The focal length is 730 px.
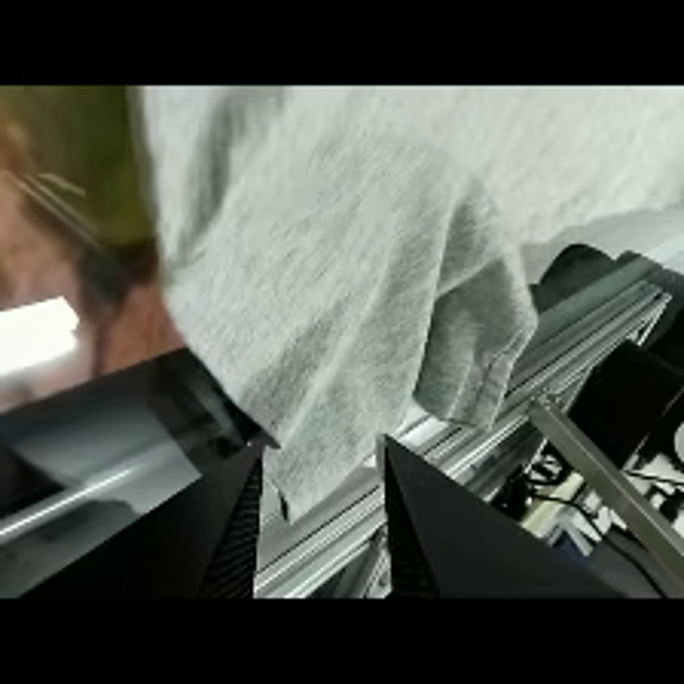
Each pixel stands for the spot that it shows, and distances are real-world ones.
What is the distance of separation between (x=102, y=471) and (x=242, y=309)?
66mm

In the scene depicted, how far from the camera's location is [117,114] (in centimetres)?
15.1

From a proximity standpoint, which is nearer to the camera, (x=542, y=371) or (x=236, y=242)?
(x=236, y=242)

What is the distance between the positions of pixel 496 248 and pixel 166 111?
18.4 cm

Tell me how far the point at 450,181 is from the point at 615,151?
17.6cm

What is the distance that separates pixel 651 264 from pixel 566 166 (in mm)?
393

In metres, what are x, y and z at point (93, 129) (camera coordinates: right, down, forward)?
(-0.046, -0.046, 0.149)

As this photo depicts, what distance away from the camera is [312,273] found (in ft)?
0.773

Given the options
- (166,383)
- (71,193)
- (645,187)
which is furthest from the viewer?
(645,187)

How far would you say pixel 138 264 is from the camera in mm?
181

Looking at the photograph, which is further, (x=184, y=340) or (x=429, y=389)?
(x=429, y=389)

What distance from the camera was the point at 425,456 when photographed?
1.585 feet

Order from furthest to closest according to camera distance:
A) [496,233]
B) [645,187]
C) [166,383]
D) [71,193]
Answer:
[645,187] > [496,233] > [166,383] > [71,193]

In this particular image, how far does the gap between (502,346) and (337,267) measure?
0.356 ft

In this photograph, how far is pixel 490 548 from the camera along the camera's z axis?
124 mm

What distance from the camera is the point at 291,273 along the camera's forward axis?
0.743 ft

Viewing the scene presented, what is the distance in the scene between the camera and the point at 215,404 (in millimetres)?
249

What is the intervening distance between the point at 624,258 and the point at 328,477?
1.316 feet

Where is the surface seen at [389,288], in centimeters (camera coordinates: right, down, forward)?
(2.7, -2.5, 28.0)

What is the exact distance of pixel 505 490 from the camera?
71.5cm

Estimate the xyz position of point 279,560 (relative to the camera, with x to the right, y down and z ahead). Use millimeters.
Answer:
(-21, 109, 386)

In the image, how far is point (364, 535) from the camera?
44.1 centimetres
